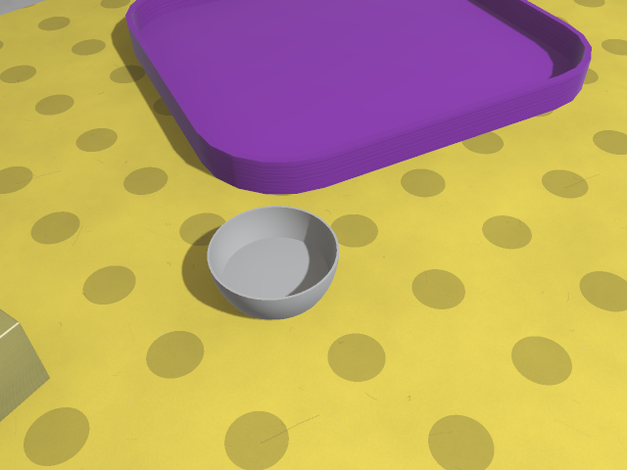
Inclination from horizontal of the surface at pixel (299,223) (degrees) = 78
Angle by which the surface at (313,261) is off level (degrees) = 0
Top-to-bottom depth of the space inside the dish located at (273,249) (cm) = 2
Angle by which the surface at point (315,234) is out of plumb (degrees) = 14
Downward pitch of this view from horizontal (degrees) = 44
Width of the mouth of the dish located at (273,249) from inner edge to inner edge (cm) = 6
